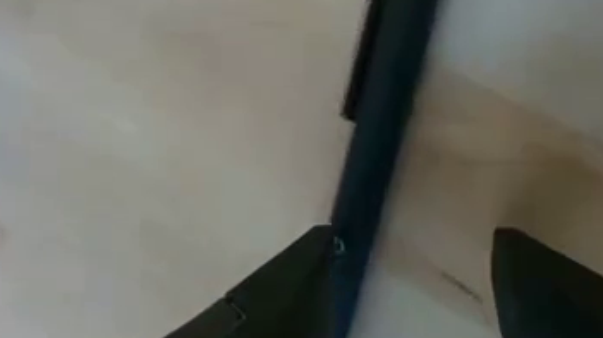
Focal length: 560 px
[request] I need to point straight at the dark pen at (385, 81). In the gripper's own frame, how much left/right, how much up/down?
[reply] Move the gripper 0.6 cm left and 3.2 cm up.
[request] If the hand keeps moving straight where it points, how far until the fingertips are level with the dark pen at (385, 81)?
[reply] That'd be 0.9 cm.
